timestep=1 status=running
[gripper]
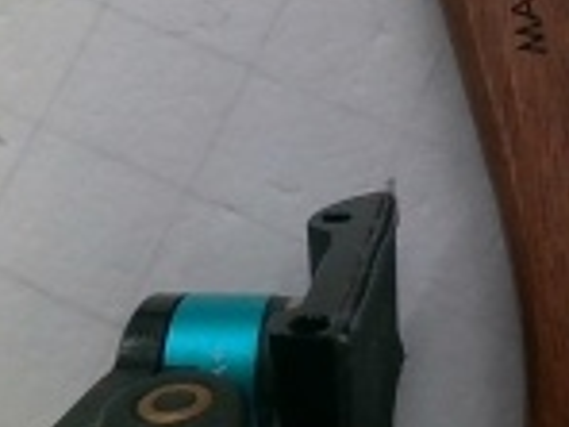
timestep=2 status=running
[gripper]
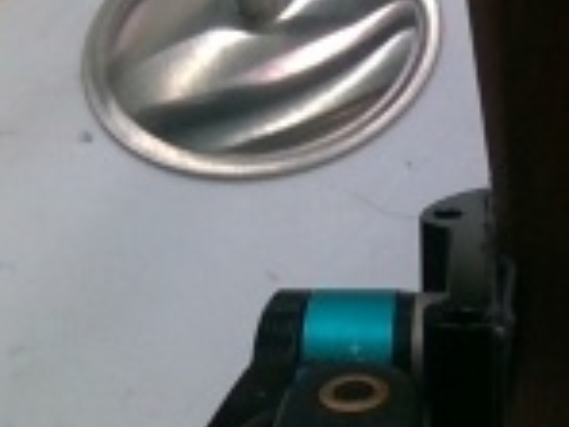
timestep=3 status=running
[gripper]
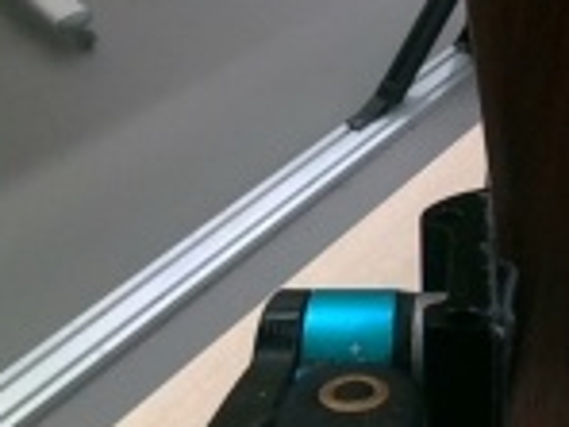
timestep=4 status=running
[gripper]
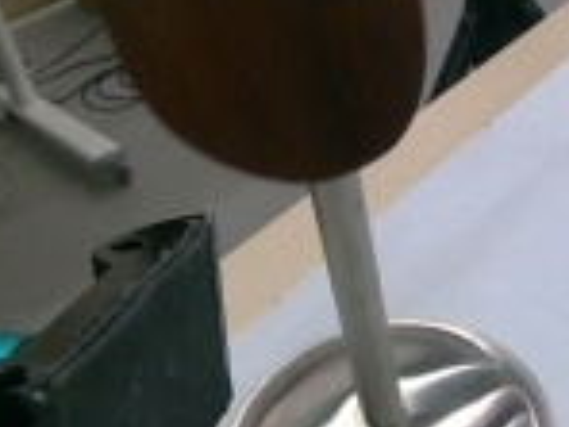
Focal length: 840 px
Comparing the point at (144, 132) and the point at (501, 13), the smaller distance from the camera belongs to the point at (501, 13).
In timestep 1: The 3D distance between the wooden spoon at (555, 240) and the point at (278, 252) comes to 4.2 centimeters.
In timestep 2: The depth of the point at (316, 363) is 8.3 centimeters.
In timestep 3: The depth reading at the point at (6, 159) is 152.0 centimeters.
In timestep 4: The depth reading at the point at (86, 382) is 7.2 centimeters.
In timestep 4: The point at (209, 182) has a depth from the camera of 174.2 centimeters.
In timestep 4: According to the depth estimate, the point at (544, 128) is 54.8 centimeters from the camera.
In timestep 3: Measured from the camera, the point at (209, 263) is 132.3 centimeters away.
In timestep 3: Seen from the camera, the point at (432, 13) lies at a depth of 145.1 centimeters.
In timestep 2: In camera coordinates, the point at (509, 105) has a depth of 7.6 centimeters.
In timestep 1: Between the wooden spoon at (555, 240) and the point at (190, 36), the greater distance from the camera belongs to the point at (190, 36).
